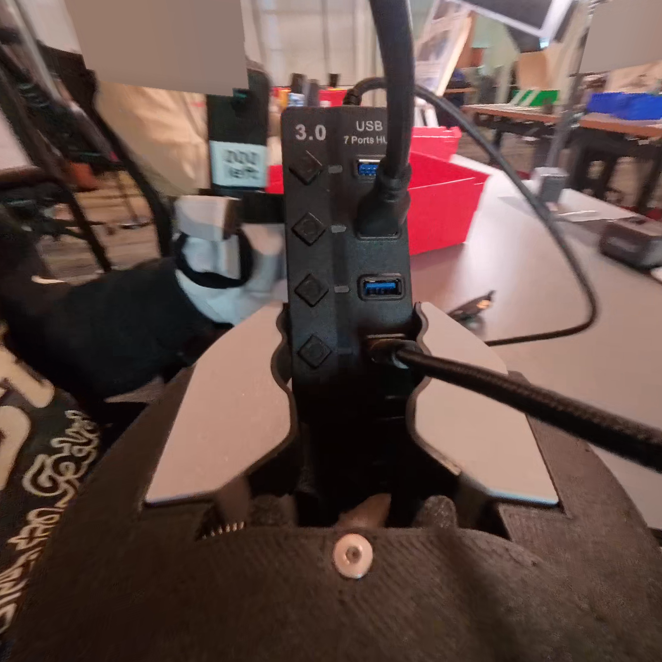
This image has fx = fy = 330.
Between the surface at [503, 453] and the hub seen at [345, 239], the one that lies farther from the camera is the hub seen at [345, 239].
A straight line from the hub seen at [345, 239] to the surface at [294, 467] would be 7.8 centimeters long.
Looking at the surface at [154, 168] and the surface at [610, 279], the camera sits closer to the surface at [610, 279].
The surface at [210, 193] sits 22.0 centimeters from the camera.
